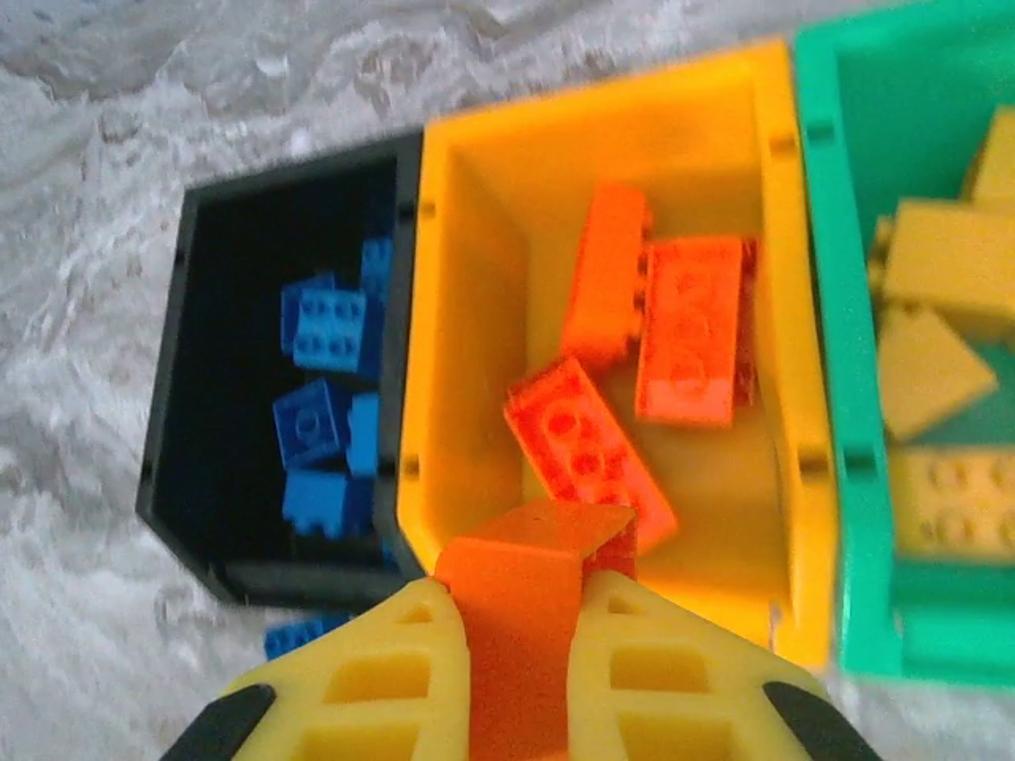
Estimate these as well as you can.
Input: If the orange brick at <692, 297> tows the blue brick at <311, 416> behind it, which way is the pair heading in the image, right or left?
Output: right
Input: Sweeping the blue brick at <311, 416> farther from the orange brick at <692, 297>: fingers go on which side of the blue brick at <311, 416>, left or right, in the camera view?
Output: right
Input: Which of the orange brick at <692, 297> or the blue brick at <311, 416> has the larger y coordinate if y increases downward in the image?
Output: the blue brick
Input: Viewing this photo on a small screen that starts at the top and scrolls down, which of the blue brick at <311, 416> or the orange brick at <692, 297> comes into view last?
Output: the blue brick
